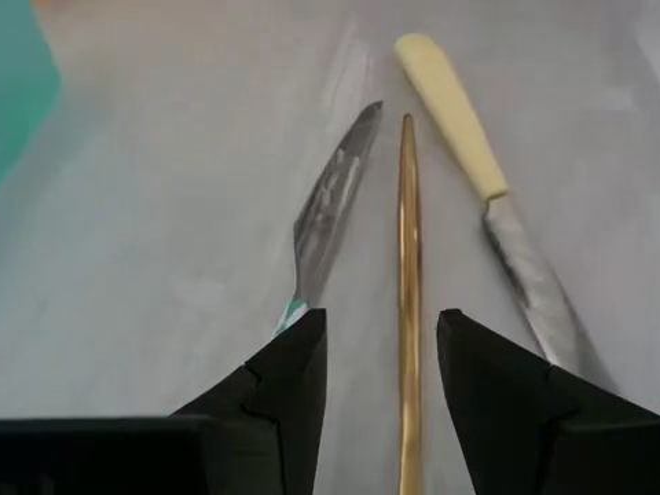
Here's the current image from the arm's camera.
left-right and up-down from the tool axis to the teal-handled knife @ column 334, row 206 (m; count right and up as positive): (-0.013, 0.013)
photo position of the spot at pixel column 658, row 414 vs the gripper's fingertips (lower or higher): lower
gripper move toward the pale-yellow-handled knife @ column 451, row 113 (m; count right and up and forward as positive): (0.037, 0.046, 0.104)
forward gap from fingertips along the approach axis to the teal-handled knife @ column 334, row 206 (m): 0.071
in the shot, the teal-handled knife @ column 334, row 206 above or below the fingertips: above
